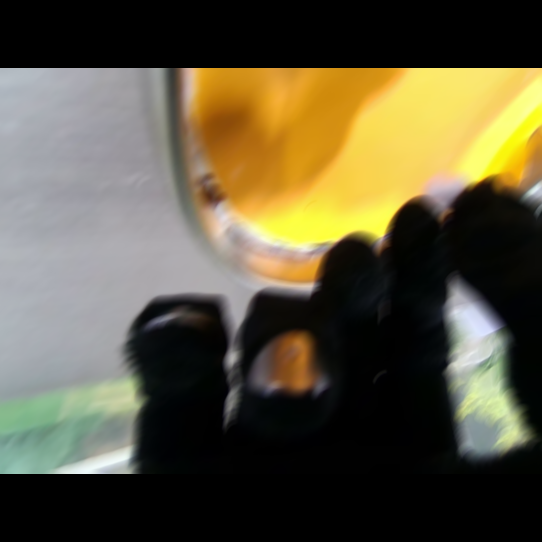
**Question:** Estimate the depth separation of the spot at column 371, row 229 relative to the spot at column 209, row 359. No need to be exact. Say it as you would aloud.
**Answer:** eight centimetres

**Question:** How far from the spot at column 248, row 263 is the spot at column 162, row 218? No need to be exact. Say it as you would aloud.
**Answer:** four centimetres

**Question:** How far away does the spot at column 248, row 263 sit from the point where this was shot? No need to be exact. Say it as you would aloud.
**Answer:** thirteen centimetres

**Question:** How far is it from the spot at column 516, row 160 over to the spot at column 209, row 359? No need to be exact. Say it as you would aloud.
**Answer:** fourteen centimetres

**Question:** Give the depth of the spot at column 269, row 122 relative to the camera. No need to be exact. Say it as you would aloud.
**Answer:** eight centimetres

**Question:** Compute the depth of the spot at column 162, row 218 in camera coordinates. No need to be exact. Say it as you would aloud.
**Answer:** eleven centimetres

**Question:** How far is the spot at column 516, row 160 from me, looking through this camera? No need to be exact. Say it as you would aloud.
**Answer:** eleven centimetres

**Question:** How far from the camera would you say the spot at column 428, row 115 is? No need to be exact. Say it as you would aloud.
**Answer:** nine centimetres

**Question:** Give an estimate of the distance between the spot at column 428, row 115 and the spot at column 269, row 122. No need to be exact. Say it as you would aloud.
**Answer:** five centimetres

